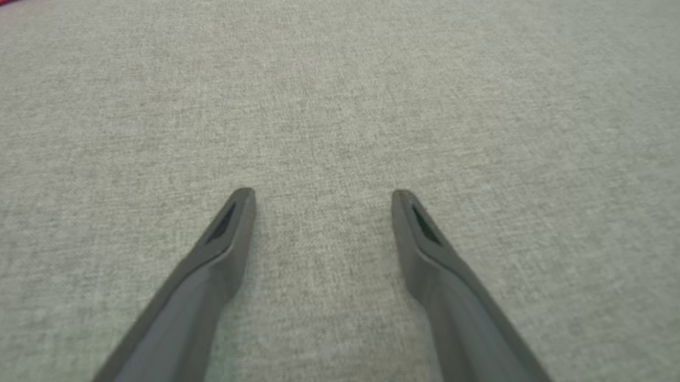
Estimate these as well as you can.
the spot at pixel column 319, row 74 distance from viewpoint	0.149 m
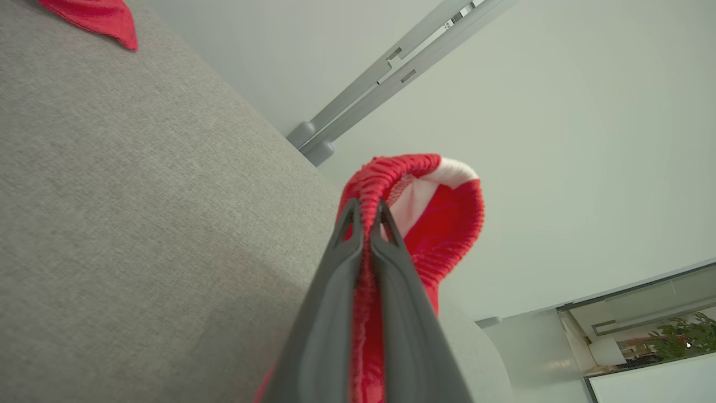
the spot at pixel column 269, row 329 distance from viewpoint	0.203 m
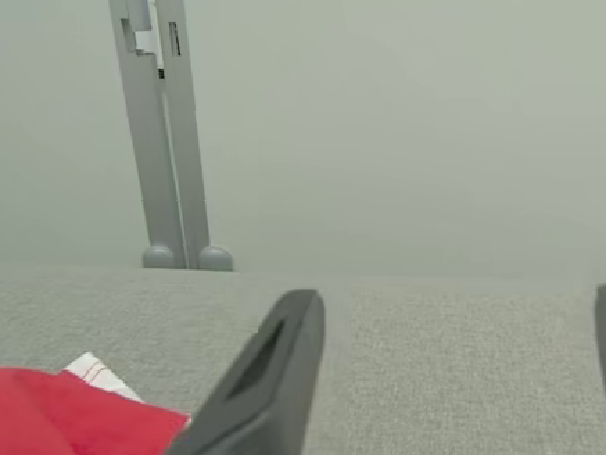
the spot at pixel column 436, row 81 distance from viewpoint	0.756 m
